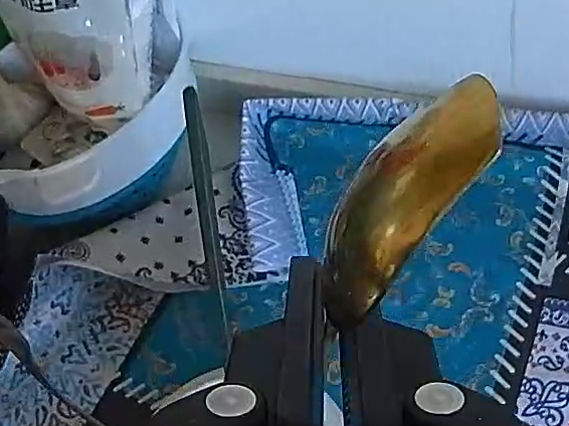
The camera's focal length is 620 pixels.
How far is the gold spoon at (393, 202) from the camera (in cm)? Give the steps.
Physical span ≈ 4.7 cm
Opposite edges: (324, 289), (489, 83)
Span in pixels = √((489 − 324)² + (289 − 83)²) = 264 px
Depth = focal length × physical span ÷ span in pixels = 620 × 4.7 ÷ 264 = 11.0 cm
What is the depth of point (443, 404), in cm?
7.7
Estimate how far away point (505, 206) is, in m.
0.40
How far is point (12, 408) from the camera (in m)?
0.35
